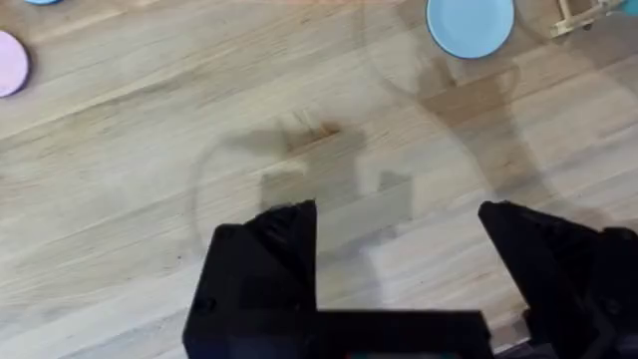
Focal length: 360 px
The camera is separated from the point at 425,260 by 48.3 cm.
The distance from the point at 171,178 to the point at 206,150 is 5.6 cm.
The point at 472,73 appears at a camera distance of 47.8 cm.
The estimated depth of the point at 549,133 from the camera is 48.9 cm.
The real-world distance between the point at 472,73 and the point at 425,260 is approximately 25.5 cm.
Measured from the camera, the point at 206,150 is 45.8 cm away.
